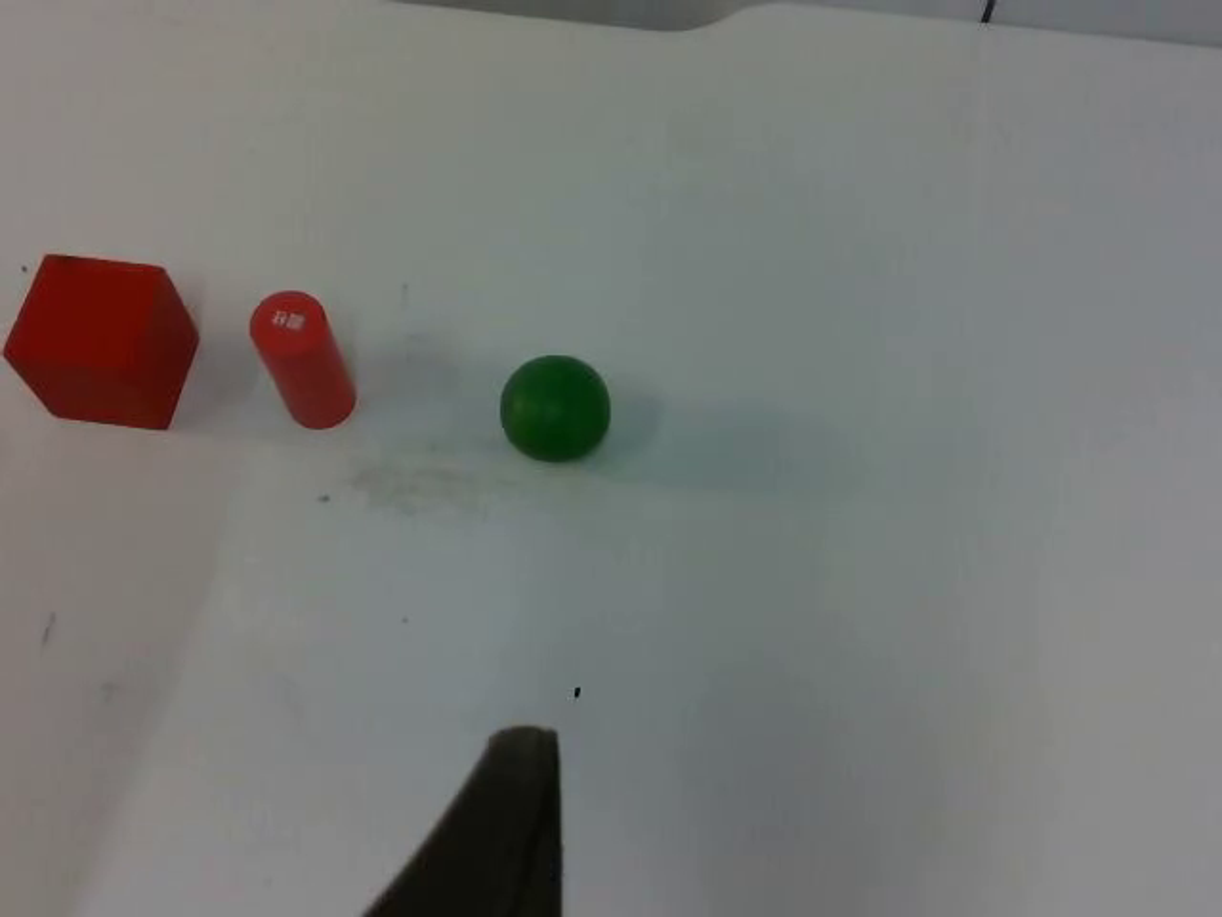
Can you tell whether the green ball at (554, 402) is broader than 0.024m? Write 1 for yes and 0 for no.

1

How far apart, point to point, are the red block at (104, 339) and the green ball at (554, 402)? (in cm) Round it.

17cm

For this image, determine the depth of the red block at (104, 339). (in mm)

451mm

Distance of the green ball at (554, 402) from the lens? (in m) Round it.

0.45m

